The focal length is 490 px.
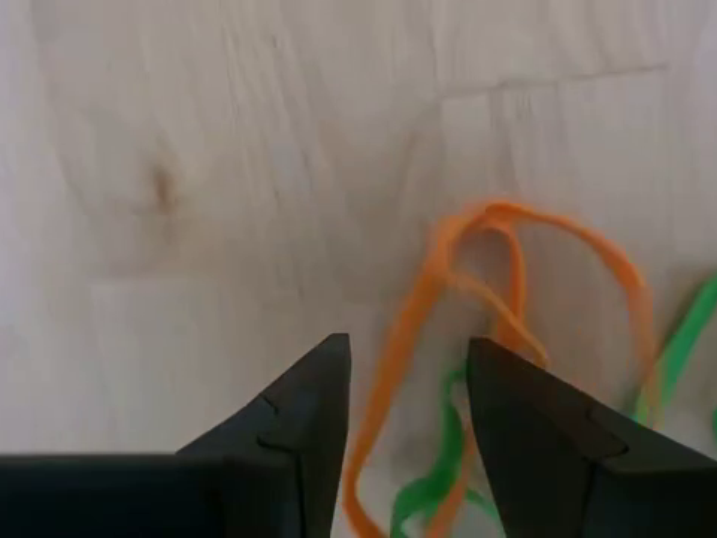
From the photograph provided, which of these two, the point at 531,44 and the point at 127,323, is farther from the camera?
the point at 127,323

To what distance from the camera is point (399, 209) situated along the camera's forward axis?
110mm

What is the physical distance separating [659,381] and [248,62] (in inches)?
4.58

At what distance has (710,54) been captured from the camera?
0.313 feet

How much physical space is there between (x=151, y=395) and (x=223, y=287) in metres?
0.04

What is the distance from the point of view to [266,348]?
0.393 feet

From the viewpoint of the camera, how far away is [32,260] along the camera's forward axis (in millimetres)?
126

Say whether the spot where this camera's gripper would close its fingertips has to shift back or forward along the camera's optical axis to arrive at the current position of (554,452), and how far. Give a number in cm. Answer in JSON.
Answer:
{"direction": "back", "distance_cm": 4.0}

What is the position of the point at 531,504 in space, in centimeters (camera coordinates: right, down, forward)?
(2.8, 3.8, 7.6)

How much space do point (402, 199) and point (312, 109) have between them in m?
0.03

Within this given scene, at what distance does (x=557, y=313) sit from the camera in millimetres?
107

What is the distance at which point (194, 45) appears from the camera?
111mm

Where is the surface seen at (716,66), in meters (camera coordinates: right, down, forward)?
(0.072, -0.041, 0.095)

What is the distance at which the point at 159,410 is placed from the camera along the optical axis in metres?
0.13

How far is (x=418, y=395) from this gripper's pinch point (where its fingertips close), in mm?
13

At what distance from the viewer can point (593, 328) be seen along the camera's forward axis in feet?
0.35

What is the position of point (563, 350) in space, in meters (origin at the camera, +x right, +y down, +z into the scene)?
(0.046, 0.018, 0.108)

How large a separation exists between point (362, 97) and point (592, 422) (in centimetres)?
7.8

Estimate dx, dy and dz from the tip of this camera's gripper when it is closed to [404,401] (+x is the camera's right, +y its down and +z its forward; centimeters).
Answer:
(-0.2, 1.3, 0.7)

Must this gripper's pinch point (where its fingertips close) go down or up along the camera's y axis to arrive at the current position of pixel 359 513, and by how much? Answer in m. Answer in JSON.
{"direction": "down", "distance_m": 0.042}

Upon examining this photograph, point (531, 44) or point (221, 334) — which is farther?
point (221, 334)

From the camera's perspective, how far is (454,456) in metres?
0.11

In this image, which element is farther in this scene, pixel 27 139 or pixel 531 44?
pixel 27 139

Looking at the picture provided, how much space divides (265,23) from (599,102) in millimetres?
74

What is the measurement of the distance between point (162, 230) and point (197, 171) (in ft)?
0.06
